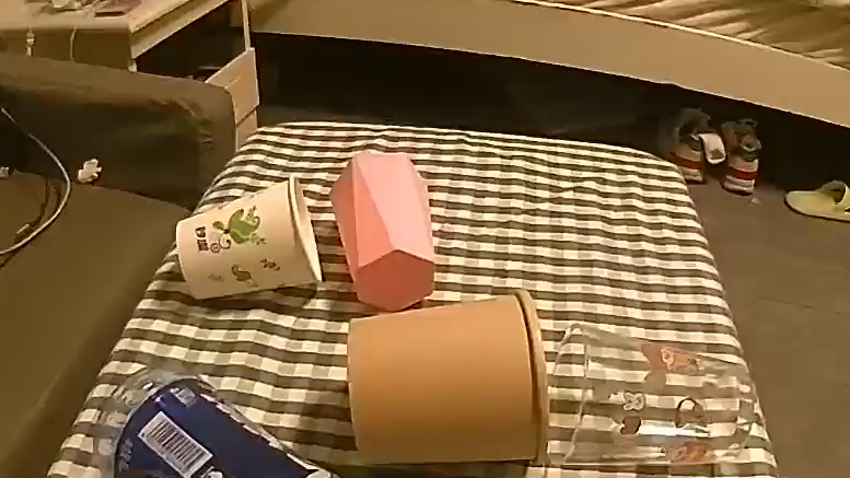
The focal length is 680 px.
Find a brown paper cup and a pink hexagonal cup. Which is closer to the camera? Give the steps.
Brown paper cup: pixel (444, 381), depth: about 29.6 cm
Pink hexagonal cup: pixel (377, 194), depth: about 42.4 cm
Compare the depths: 29.6 < 42.4
Answer: brown paper cup
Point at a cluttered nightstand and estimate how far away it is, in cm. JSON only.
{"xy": [200, 50], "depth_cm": 135.3}
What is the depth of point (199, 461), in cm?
25.7
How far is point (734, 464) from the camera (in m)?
0.344
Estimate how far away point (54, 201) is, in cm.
83.5
